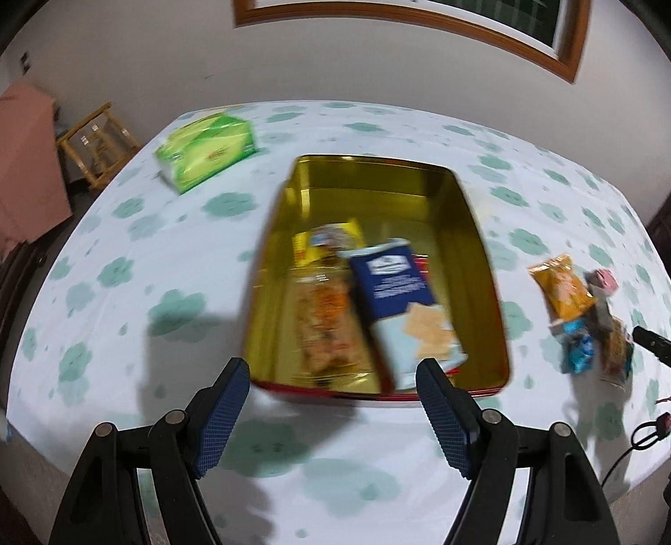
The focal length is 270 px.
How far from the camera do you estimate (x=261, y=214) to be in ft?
0.947

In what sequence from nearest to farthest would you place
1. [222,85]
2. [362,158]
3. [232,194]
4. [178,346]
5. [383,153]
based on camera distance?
[178,346] → [362,158] → [232,194] → [383,153] → [222,85]

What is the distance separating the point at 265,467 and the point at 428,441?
118 millimetres

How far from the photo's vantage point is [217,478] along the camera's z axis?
0.458 ft

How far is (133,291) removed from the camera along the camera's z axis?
9.06 inches

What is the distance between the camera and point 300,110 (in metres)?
0.471

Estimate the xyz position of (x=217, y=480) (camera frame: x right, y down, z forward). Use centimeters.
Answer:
(-8.5, 14.8, 13.8)

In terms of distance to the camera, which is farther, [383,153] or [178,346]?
[383,153]

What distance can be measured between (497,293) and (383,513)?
179mm

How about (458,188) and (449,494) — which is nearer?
(449,494)

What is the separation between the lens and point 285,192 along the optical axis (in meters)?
0.236

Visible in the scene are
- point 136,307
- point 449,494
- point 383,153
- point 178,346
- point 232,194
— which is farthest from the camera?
point 383,153

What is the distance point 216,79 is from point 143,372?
1318 mm

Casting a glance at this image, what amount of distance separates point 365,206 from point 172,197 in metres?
0.260

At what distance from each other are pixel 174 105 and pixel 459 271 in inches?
59.68

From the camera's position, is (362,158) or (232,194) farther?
(232,194)

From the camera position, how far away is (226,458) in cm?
15.0

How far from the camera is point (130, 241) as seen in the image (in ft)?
0.893

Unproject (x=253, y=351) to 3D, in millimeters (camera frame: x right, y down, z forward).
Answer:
(-50, 48, 156)

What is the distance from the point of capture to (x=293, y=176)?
10.00 inches

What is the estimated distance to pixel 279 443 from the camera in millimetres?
159

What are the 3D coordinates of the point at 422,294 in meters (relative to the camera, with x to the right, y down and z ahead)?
(0.065, 0.016, 0.196)

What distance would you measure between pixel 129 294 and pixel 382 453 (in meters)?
0.282
